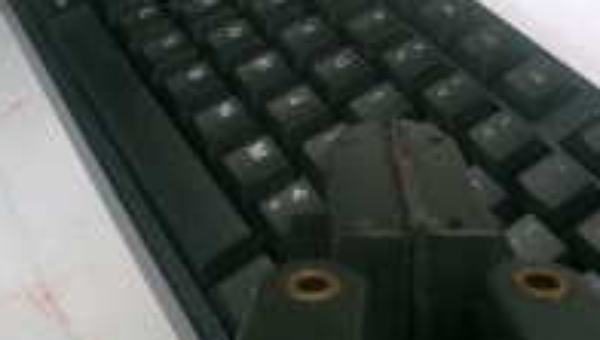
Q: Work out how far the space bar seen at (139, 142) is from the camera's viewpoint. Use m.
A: 0.189 metres
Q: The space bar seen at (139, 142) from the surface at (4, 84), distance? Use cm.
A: 7.7 centimetres
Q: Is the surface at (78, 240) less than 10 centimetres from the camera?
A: no
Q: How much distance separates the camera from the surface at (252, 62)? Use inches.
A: 7.9 inches
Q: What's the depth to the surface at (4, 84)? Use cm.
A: 23.5 centimetres
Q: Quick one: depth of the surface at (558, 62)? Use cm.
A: 19.1 centimetres
